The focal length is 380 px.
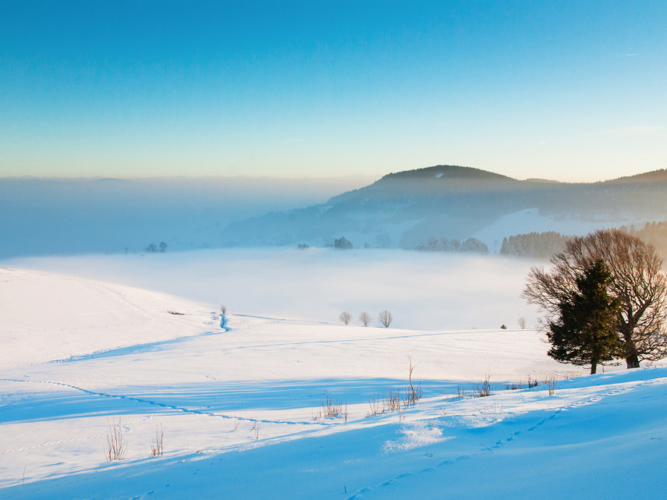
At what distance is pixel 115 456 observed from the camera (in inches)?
235

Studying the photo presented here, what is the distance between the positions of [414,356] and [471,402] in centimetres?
1462

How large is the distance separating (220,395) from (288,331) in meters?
24.4

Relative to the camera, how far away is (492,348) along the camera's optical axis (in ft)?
82.8

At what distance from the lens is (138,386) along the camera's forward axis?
13576 mm

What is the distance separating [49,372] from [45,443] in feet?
41.9

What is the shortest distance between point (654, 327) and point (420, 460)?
22.1 metres

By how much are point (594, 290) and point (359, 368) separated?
11.7 metres

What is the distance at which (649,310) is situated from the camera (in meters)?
20.7

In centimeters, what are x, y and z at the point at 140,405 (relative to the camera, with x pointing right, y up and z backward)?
(-516, -415, -1044)

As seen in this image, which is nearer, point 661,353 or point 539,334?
point 661,353

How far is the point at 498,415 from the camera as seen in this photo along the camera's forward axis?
5.42m

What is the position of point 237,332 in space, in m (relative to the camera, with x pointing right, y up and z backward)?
(-8.70, -7.54, -35.20)

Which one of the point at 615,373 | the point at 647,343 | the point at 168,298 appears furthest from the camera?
the point at 168,298

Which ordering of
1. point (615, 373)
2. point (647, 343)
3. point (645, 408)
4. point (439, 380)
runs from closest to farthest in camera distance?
point (645, 408)
point (615, 373)
point (439, 380)
point (647, 343)

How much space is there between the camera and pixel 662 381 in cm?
741

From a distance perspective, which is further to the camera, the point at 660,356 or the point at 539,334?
the point at 539,334

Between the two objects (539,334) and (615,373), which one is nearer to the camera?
(615,373)

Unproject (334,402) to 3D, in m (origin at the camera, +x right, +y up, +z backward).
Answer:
(0.03, -4.22, -10.61)

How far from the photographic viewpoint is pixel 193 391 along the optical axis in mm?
12626

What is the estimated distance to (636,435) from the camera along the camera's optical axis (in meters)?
3.72

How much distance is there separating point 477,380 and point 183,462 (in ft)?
45.3

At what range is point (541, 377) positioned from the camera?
17156 millimetres
